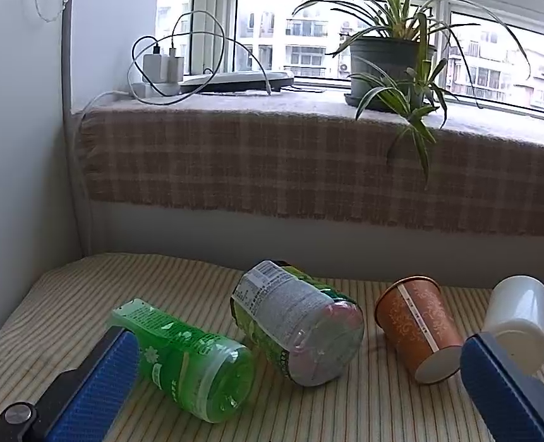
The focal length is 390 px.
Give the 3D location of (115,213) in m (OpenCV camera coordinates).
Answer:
(-0.230, -0.011, 0.539)

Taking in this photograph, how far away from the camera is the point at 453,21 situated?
3.353 feet

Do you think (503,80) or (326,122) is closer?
(326,122)

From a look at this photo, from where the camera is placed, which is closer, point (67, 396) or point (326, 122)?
point (67, 396)

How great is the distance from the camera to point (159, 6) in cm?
83.7

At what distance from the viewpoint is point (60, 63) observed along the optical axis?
0.461m

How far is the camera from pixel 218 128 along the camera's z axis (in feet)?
1.551

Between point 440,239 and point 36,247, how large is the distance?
545 millimetres

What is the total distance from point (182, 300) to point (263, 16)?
3.370ft

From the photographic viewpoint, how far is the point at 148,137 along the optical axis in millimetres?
489

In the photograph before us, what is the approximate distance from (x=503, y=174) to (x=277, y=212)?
0.984 ft

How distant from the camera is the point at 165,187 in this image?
511 mm

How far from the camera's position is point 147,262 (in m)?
0.491

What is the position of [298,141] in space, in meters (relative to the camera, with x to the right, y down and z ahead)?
(0.032, -0.096, 0.464)

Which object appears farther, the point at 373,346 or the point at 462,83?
the point at 462,83

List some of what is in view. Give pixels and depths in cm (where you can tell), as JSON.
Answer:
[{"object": "clear green-labelled bottle", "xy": [302, 329]}, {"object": "orange paper cup", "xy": [416, 329], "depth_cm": 30.3}, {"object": "green bottle", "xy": [188, 361], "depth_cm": 25.2}, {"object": "potted plant", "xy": [390, 64]}, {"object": "white cup", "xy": [517, 320], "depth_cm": 27.9}]

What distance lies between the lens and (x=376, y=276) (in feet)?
1.677

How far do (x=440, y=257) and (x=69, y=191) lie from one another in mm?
544
